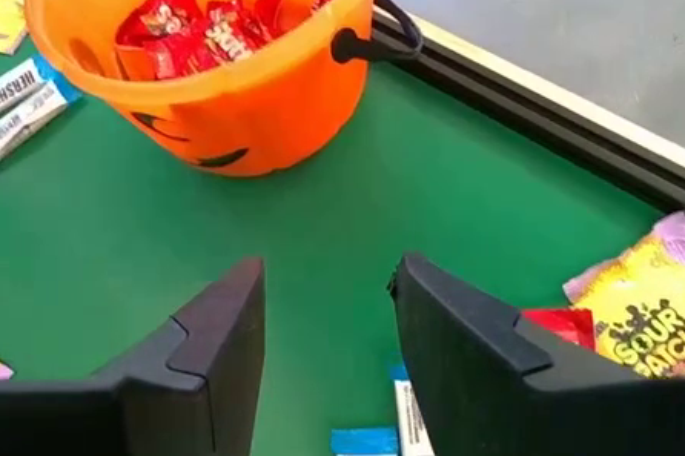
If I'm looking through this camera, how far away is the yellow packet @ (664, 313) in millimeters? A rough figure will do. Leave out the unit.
237

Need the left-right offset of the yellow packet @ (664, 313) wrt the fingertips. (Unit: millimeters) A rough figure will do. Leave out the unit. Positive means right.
+170

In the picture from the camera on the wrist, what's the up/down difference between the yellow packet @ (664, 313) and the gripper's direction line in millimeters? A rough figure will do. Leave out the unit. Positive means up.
-84

